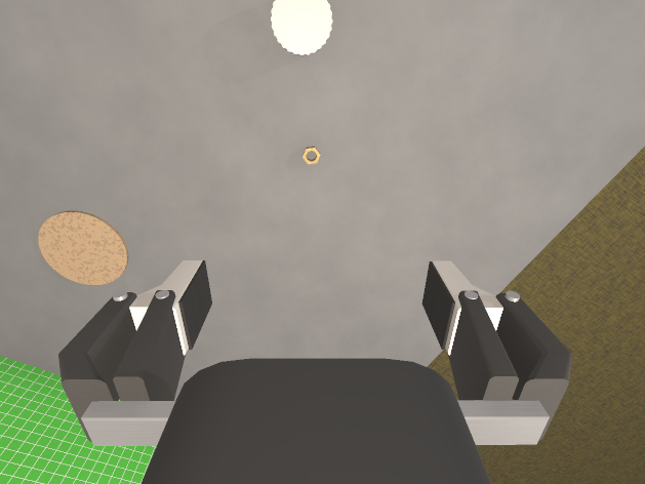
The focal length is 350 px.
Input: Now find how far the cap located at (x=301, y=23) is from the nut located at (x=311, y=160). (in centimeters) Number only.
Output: 12.1
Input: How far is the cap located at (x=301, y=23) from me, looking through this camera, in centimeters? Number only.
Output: 28.1
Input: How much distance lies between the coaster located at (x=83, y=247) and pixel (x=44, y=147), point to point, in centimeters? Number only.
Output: 11.1
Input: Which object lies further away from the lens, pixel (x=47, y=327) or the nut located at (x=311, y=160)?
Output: pixel (x=47, y=327)
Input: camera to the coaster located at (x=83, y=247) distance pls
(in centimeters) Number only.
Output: 39.0
